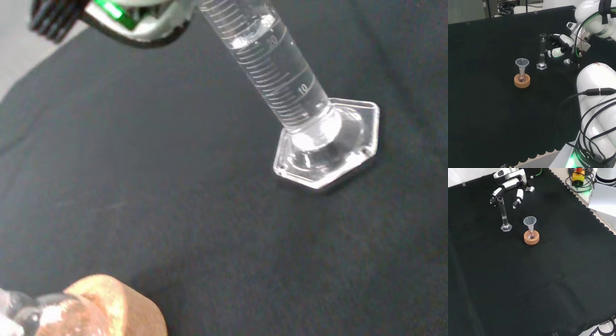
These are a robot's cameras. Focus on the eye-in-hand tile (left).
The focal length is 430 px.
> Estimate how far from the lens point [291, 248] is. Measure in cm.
Maybe 20.5 cm.
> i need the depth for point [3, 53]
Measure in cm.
I'd say 123.0 cm.
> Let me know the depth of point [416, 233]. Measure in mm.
Depth: 173 mm.
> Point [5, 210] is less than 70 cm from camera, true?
Yes
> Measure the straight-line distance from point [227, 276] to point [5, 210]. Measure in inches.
About 13.4 in.
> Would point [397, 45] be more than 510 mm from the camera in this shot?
No
